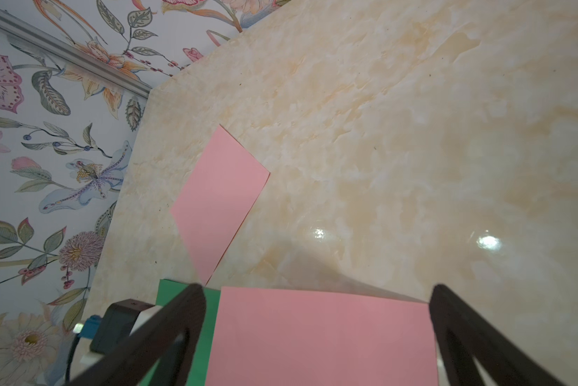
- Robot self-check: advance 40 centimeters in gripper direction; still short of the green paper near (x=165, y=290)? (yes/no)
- no
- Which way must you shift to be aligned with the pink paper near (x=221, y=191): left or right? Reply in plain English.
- Relative to the end effector, the pink paper near (x=221, y=191) falls on the left.
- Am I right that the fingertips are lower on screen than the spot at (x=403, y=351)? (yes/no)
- No.
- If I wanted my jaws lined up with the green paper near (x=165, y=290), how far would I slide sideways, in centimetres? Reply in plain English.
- For the fingers to line up with the green paper near (x=165, y=290), the hand should shift 25.8 centimeters to the left.
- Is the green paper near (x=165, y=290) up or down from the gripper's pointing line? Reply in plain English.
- To aim directly at the green paper near (x=165, y=290), the end effector must shift, in its own frame, down.
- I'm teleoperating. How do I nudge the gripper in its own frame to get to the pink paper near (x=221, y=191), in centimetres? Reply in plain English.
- In the tool frame, the offset from the fingertips to the pink paper near (x=221, y=191) is 16.5 centimeters to the left, 12.1 centimeters down and 27.3 centimeters forward.
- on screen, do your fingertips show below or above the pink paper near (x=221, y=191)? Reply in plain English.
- In the frame, the fingertips are below the pink paper near (x=221, y=191).
